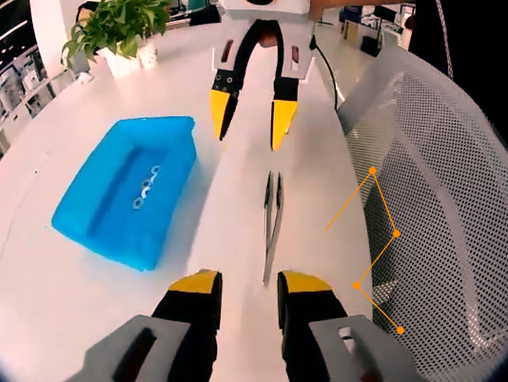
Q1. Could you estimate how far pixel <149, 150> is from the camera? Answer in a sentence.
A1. Pixel <149, 150> has a depth from the camera of 0.245 meters.

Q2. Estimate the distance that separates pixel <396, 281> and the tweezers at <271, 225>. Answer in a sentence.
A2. Pixel <396, 281> and the tweezers at <271, 225> are 0.147 meters apart.

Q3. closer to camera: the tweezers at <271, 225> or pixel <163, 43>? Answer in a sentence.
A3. In this photo, of the tweezers at <271, 225> and pixel <163, 43>, the one closer to the camera is the tweezers at <271, 225>.

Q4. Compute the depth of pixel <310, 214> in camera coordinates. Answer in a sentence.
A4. The depth of pixel <310, 214> is 0.195 meters.

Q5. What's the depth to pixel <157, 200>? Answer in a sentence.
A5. Relative to the camera, pixel <157, 200> sits at a depth of 0.160 meters.

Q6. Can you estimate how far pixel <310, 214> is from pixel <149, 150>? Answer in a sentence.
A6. The actual distance between pixel <149, 150> and pixel <310, 214> is close to 0.221 meters.

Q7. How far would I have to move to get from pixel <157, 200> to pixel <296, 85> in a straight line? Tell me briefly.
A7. Straight-line distance, pixel <157, 200> to pixel <296, 85>: 0.159 meters.

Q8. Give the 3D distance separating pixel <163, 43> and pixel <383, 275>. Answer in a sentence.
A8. Measured point to point, pixel <163, 43> and pixel <383, 275> are 1.202 meters apart.

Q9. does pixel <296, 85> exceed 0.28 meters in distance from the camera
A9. Nope

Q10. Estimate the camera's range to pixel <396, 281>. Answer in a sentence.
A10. Relative to the camera, pixel <396, 281> sits at a depth of 0.151 meters.

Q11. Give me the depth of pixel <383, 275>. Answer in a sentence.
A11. In camera coordinates, pixel <383, 275> has a depth of 0.170 meters.

